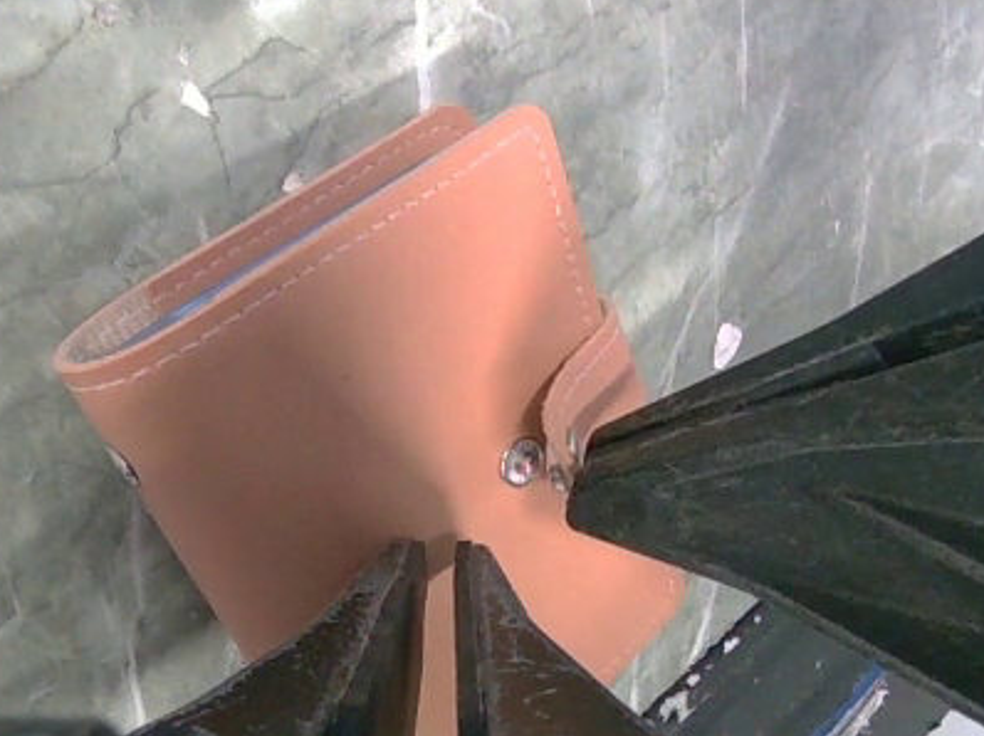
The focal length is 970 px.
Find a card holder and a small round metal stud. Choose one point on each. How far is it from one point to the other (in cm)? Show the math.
Card holder: at (391, 356), depth ~ 13.5 cm
Small round metal stud: at (522, 460), depth ~ 15.7 cm
Offset in the image plane ~ 2.4 cm
Depth offset = 15.7 - 13.5 = 2.2 cm
Distance = sqrt(offset in the image plane**2 + depth offset**2) = sqrt(2.4**2 + 2.2**2) = 3.3 cm
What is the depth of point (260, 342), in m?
0.123
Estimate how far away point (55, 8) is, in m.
0.115
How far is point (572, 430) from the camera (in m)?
0.156
